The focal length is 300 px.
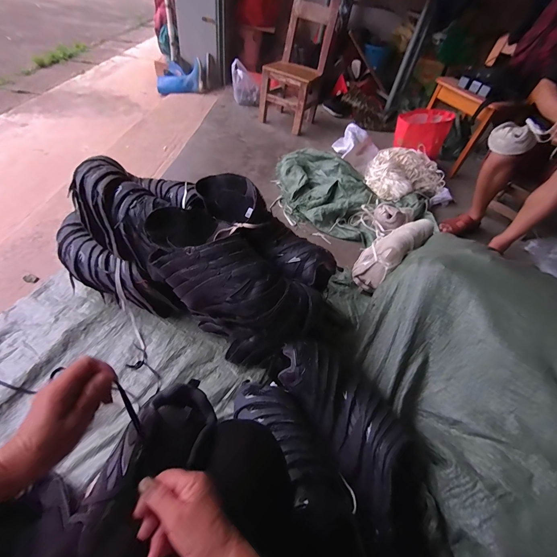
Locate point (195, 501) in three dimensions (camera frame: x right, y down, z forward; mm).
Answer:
(-85, 228, 306)

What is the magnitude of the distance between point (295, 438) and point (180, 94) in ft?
8.406

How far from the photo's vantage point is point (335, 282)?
1.174 metres

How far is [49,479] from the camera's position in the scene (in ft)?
2.151

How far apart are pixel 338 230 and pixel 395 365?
0.719 meters

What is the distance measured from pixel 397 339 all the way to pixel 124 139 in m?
1.824

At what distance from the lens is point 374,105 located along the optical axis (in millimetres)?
2355

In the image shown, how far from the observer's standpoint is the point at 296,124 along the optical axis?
1988 millimetres

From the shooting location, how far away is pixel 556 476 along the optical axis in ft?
2.180

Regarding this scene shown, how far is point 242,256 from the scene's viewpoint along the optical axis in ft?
2.311

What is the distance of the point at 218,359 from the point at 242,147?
1407 mm

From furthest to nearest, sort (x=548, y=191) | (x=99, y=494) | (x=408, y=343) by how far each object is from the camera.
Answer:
(x=548, y=191)
(x=408, y=343)
(x=99, y=494)

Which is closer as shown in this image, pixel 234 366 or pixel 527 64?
pixel 234 366

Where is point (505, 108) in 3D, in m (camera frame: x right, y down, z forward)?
(1.209, -0.907, 1.589)

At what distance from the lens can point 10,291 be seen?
1.002m

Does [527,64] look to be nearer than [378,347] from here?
No

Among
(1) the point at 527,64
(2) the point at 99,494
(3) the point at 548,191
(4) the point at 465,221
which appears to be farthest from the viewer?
(1) the point at 527,64

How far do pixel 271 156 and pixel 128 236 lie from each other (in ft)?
4.138

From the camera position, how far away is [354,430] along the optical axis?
0.720 metres

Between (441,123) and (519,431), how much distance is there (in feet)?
5.441

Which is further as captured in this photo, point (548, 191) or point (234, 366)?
point (548, 191)

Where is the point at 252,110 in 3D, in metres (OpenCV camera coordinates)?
(-0.207, -1.323, 2.341)

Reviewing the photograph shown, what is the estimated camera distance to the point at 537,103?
1.284 metres
